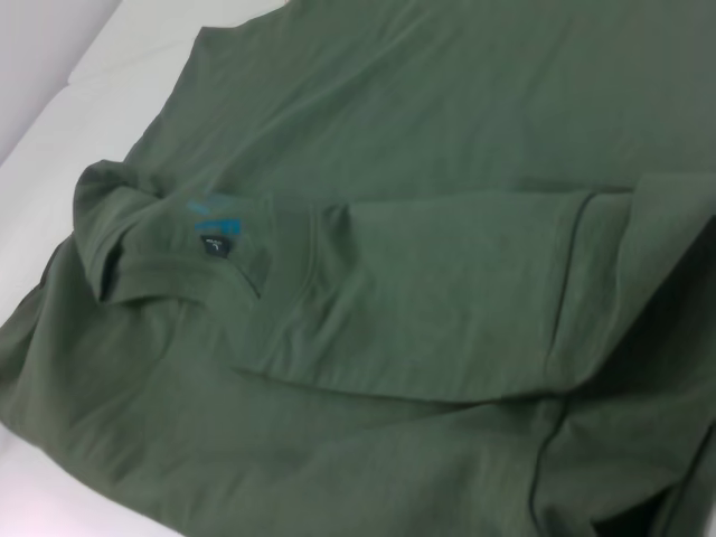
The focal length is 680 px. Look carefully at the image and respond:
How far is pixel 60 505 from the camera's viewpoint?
370mm

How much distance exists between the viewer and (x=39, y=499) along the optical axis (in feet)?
1.264

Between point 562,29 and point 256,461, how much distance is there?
258mm

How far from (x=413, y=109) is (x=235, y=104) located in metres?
0.198

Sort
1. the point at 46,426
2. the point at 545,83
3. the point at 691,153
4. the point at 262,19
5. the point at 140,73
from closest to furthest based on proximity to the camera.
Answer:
the point at 691,153 → the point at 545,83 → the point at 46,426 → the point at 262,19 → the point at 140,73

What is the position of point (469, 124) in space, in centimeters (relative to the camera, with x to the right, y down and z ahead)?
(5.4, -7.6, 34.9)

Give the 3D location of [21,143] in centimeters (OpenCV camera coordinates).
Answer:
(-44.3, -16.7, 88.6)

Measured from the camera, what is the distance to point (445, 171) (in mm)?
339

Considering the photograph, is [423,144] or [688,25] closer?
[688,25]

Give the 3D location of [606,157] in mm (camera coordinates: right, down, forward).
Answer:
(100, -48, 282)

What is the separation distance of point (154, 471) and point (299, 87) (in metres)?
0.281

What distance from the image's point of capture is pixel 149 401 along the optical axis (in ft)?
1.209

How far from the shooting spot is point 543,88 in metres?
0.330

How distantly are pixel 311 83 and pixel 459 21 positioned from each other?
4.65 inches

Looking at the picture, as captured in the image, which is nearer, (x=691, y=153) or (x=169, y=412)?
(x=691, y=153)

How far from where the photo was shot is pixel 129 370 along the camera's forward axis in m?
0.393

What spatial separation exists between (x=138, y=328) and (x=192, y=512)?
0.472 feet

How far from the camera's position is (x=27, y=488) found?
0.401 meters

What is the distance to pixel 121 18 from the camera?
948mm

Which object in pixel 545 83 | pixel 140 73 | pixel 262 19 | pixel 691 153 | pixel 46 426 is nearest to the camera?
pixel 691 153

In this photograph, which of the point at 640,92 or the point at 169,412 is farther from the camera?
the point at 169,412

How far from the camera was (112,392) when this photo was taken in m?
0.390

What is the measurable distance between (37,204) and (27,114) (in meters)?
0.289
